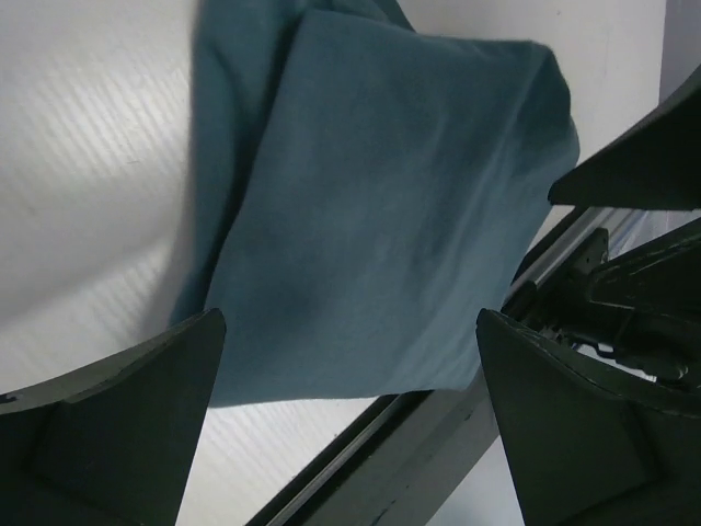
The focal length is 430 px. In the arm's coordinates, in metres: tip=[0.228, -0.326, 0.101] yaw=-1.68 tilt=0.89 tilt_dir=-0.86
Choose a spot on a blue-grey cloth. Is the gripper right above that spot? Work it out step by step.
Blue-grey cloth: pixel (412, 150)
Going straight down, the gripper lands at: (251, 276)
Offset right in the picture ≈ 0.091 m
Offset up in the picture ≈ 0.054 m
Picture right, in the arm's axes = (cos(yaw), sin(yaw)) = (cos(-1.68), sin(-1.68)) = (-0.109, -0.994)
Picture up, in the arm's axes = (-sin(yaw), cos(yaw)) = (0.994, -0.109)
Move = offset right * picture right + offset up * picture up = 0.091 * (-0.109, -0.994) + 0.054 * (0.994, -0.109) = (0.044, -0.096) m
Target = tip + move = (0.228, -0.326) + (0.044, -0.096) = (0.272, -0.422) m
Distance to move = sqrt(0.044^2 + (-0.096)^2) = 0.106 m
Lined up (within 0.02 m)? 0.106 >= 0.02, so no
